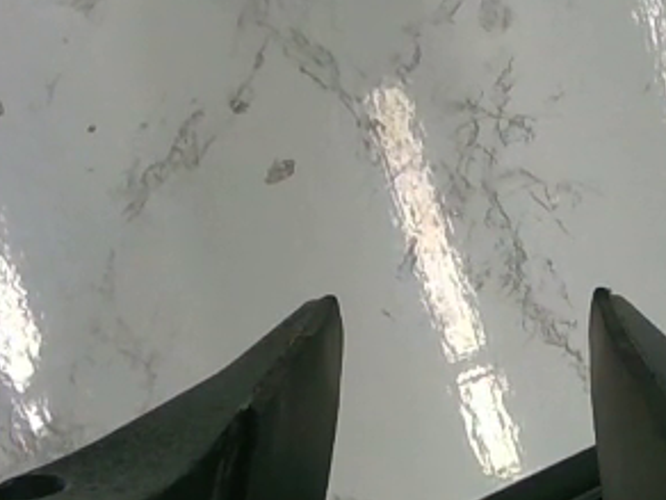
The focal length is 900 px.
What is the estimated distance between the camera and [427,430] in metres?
0.323

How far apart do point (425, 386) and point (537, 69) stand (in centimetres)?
12.1

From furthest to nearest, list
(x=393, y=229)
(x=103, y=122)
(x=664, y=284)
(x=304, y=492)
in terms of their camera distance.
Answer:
(x=664, y=284) → (x=393, y=229) → (x=103, y=122) → (x=304, y=492)

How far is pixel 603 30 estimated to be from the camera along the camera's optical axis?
0.317m

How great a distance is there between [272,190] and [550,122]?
0.340 ft

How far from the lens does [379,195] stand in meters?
0.307

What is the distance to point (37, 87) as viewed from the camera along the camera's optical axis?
281 millimetres

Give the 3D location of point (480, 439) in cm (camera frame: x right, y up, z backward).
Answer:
(5.4, -7.0, -32.8)

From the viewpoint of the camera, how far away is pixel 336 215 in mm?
305

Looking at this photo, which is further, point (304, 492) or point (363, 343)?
point (363, 343)

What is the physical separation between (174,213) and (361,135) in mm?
66

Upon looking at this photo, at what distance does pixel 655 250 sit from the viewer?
0.334 m

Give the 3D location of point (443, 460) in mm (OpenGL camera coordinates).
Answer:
(41, -76, -326)

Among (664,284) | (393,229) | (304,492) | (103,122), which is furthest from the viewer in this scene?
(664,284)

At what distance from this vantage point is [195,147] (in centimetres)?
29.2

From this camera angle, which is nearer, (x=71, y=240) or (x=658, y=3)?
(x=71, y=240)

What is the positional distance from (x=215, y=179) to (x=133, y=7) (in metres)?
0.058

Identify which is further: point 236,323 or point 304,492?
point 236,323

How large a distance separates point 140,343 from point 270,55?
10.1cm

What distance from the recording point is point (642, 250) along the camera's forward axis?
33.3 cm

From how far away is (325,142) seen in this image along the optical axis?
301 mm

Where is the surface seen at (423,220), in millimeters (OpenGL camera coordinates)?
(32, 10, -312)
